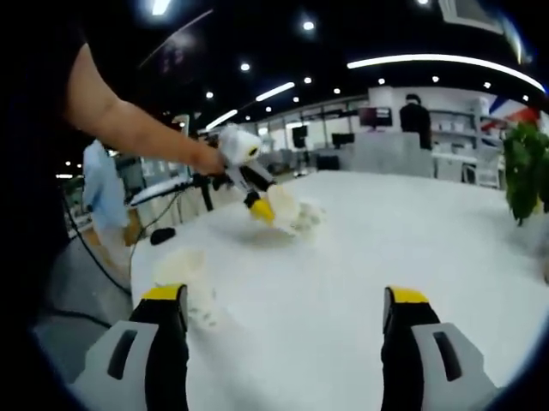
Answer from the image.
<question>Checking: how far is the spot at 304,72 from my camera right now?</question>
<answer>approx. 346 centimetres</answer>
<question>Please report the distance between the lens and the blurred cup located at 184,267.</question>
<answer>approx. 19 centimetres</answer>
<question>Is the spot at 262,294 further back in the scene than the spot at 390,242? (yes/no)</question>
<answer>no</answer>
<question>Given the spot at 346,163 and the spot at 339,114, return the one farther from the camera.</question>
<answer>the spot at 339,114</answer>
<question>The spot at 347,106 — depth?</question>
<answer>approx. 481 centimetres</answer>
<question>What is the Euclidean distance between the spot at 339,114 and the blurred cup located at 184,267?</question>
<answer>approx. 601 centimetres</answer>
<question>How much is the distance from the spot at 262,294 to the spot at 274,128?</question>
<answer>approx. 594 centimetres</answer>
<question>Report the depth value at the spot at 274,128.</question>
<answer>approx. 553 centimetres</answer>
